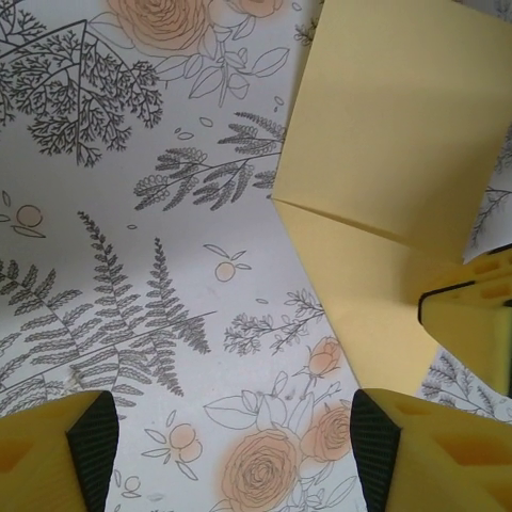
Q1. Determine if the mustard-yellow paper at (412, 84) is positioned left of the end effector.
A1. no

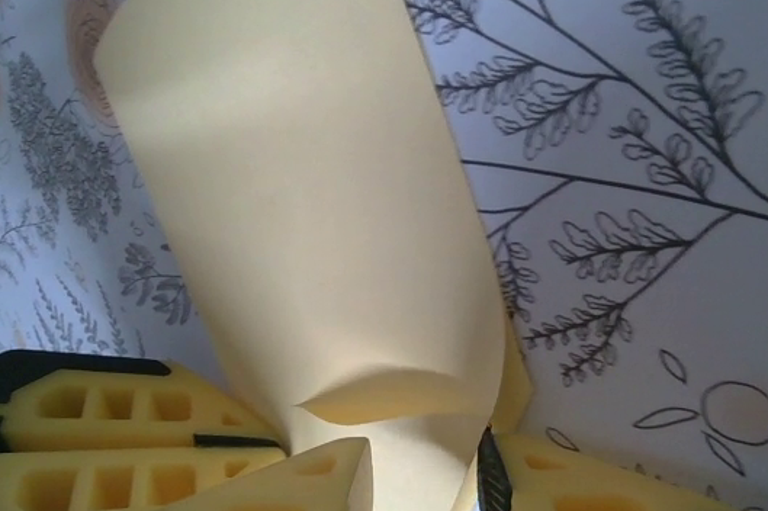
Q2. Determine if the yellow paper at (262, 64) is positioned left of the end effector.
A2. yes

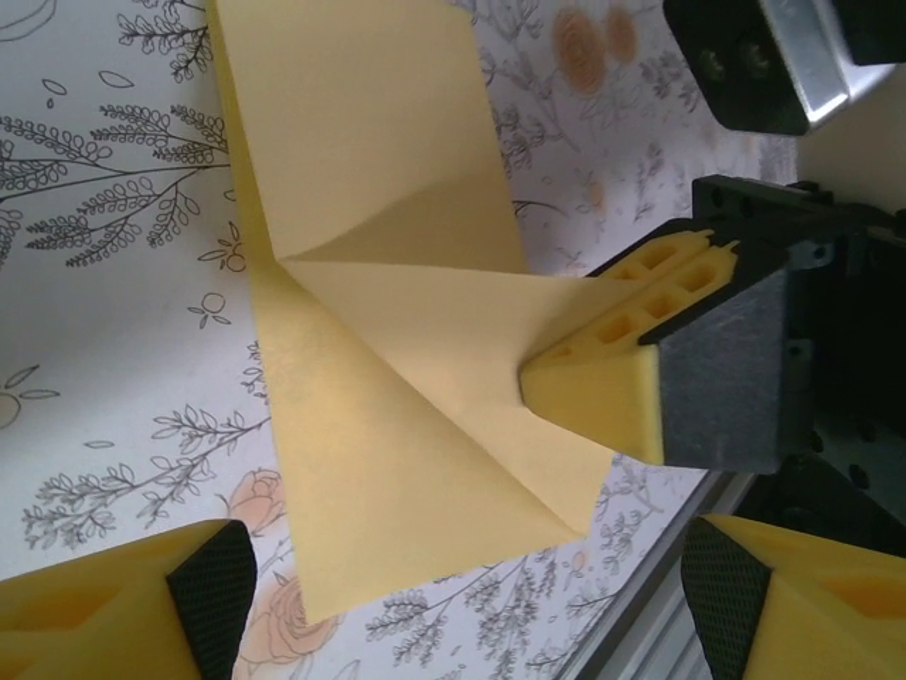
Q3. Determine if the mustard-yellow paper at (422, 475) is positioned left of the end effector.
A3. yes

